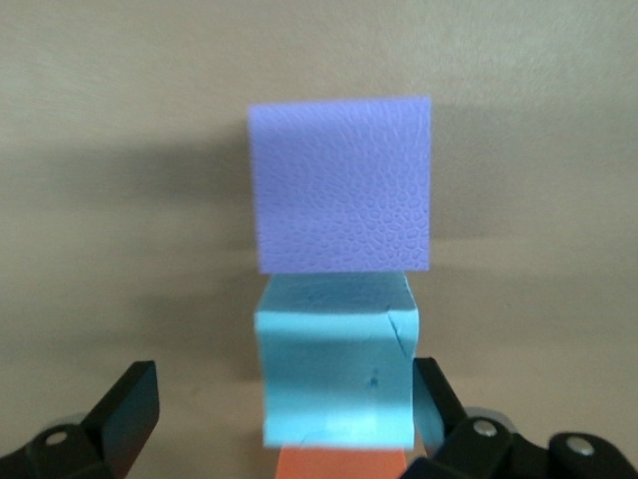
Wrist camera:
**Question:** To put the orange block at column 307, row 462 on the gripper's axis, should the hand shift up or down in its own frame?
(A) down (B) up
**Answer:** A

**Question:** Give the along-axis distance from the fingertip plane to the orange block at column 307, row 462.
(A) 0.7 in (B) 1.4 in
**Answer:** B

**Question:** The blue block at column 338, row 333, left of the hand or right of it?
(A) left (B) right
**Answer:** B

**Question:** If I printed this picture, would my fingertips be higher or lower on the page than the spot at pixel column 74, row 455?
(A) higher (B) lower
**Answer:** A

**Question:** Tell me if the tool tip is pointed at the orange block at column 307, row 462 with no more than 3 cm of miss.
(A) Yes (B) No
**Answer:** B

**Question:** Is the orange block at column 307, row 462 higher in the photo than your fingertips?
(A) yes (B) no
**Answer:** B

